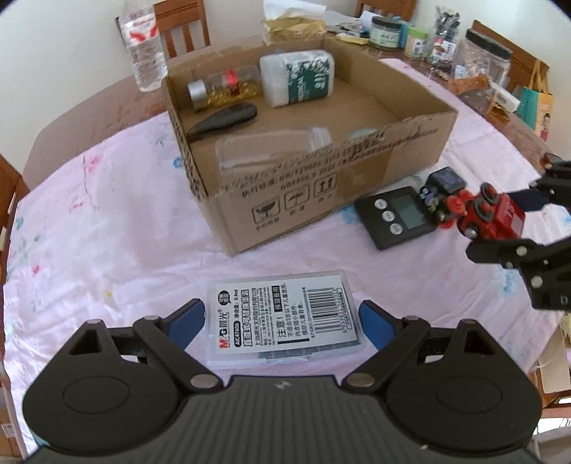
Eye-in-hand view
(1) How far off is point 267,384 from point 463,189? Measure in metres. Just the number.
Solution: 0.247
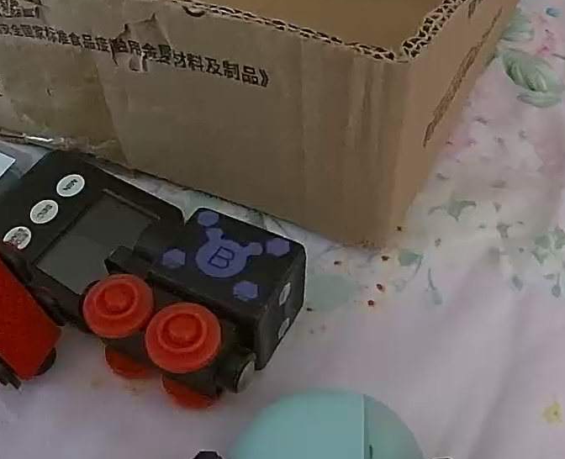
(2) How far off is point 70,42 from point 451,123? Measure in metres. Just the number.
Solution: 0.134
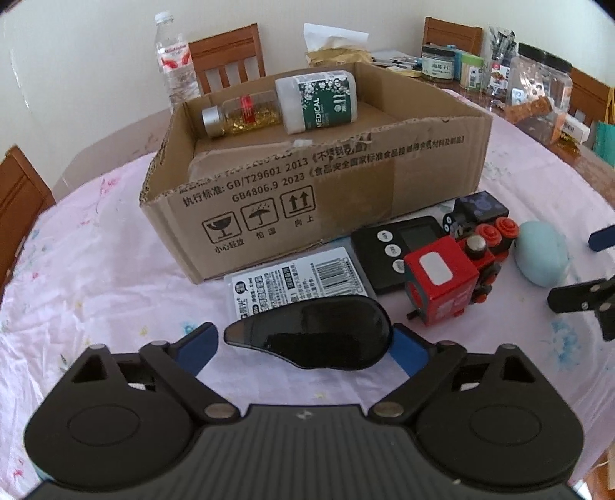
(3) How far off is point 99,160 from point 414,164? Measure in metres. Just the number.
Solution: 0.548
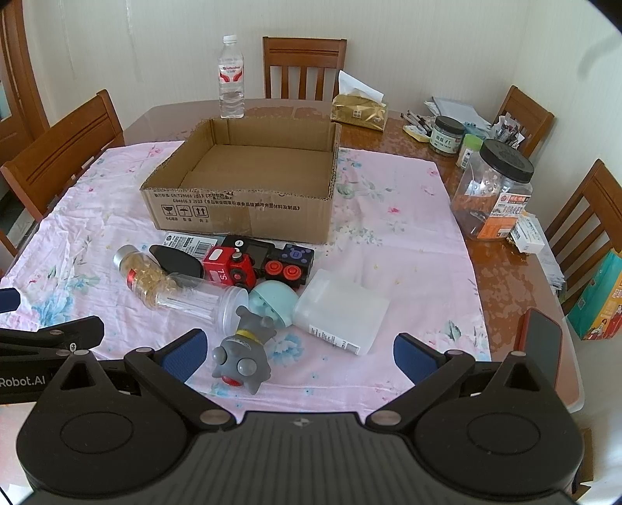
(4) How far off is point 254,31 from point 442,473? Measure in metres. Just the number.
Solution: 1.532
